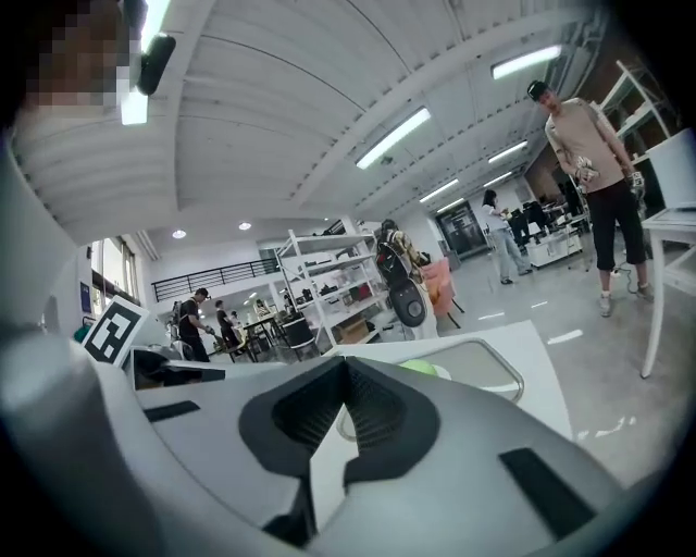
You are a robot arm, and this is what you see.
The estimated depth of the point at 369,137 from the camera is 2.00 m.
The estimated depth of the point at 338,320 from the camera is 2.19 m.
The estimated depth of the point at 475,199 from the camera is 4.17 m.
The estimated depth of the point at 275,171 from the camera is 2.06 m.
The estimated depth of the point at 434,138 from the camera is 2.31 m.
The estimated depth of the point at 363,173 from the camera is 2.90 m.
